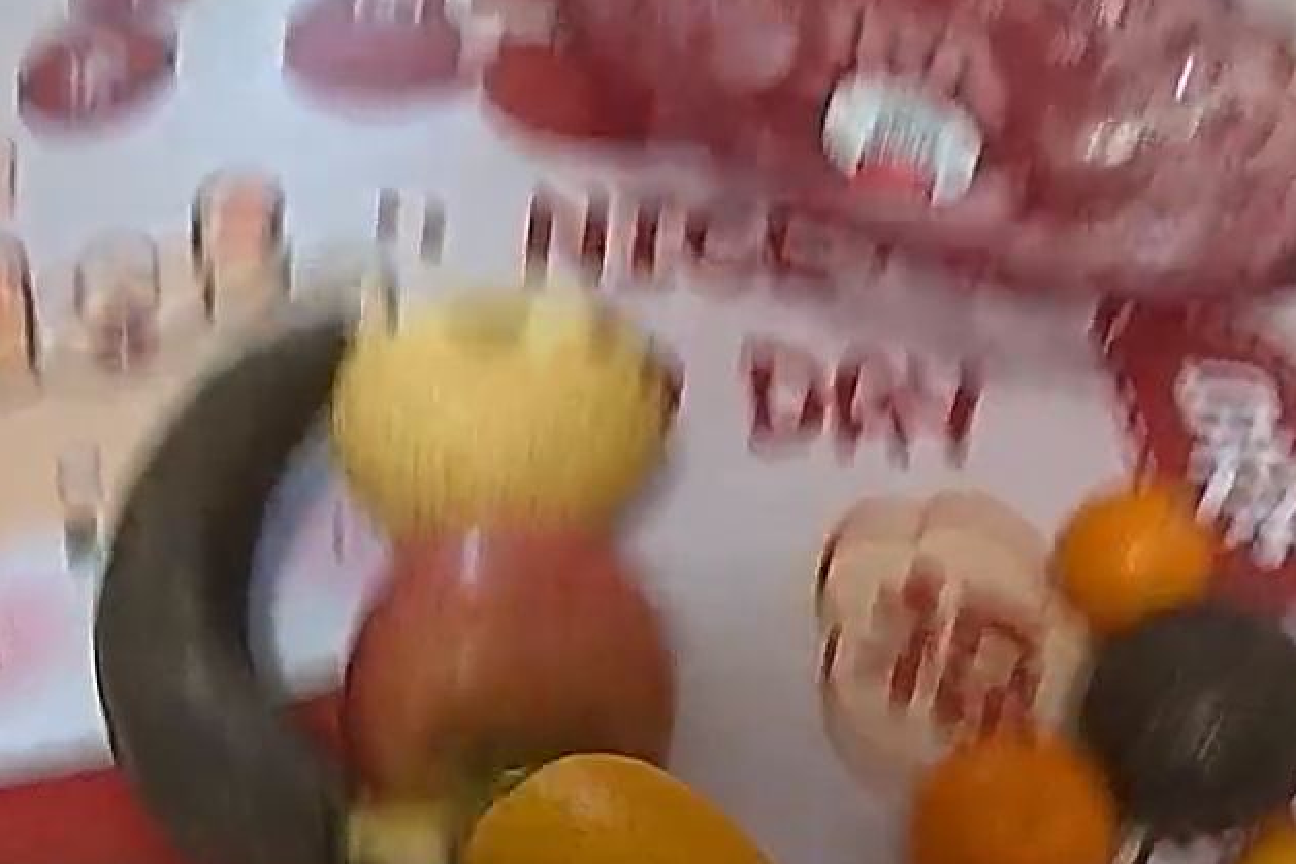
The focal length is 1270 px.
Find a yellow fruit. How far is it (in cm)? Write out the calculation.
Position in the image: (494, 417)
Edges: (331, 423), (673, 398)
Size in pixels = √((673 − 331)² + (423 − 398)²) = 343 px
Real size ≈ 7.4 cm
Distance from the camera = focal length × real size ÷ size in pixels = 1270 × 7.4 ÷ 343 = 27.4 cm
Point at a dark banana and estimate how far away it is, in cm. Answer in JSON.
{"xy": [195, 623], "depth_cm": 24.9}
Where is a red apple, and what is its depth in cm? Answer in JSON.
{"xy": [514, 665], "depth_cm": 22.3}
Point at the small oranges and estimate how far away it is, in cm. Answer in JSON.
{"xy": [1010, 829], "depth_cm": 24.9}
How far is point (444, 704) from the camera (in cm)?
22.2
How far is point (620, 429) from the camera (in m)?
0.266
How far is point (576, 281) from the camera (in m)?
0.352
